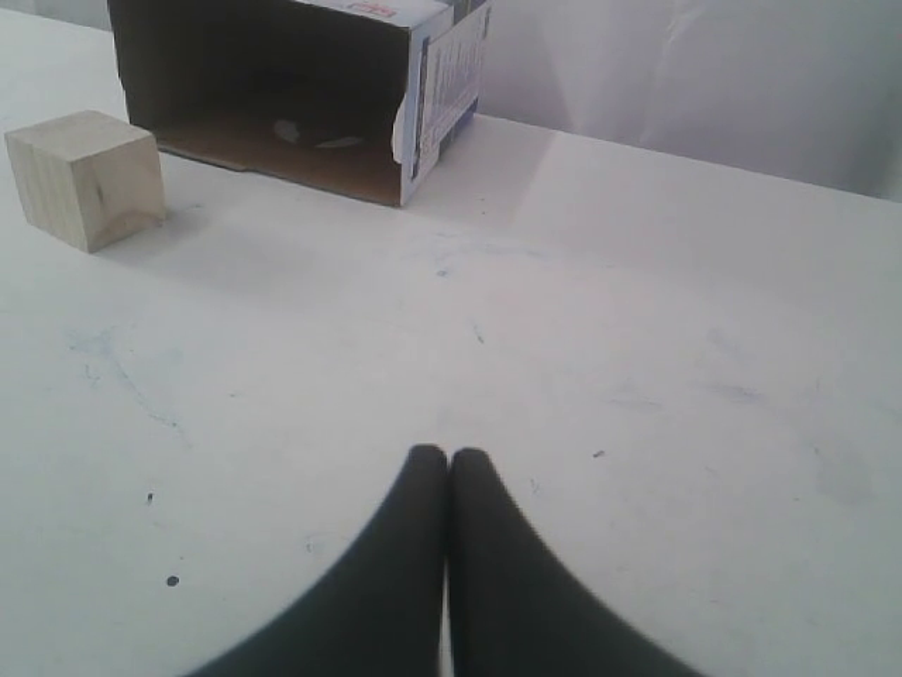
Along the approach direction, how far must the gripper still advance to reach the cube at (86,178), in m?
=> 0.324 metres
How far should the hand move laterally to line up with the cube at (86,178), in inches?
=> Left 8.4 inches
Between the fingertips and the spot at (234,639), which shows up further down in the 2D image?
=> The spot at (234,639)
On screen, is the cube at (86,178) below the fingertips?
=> No
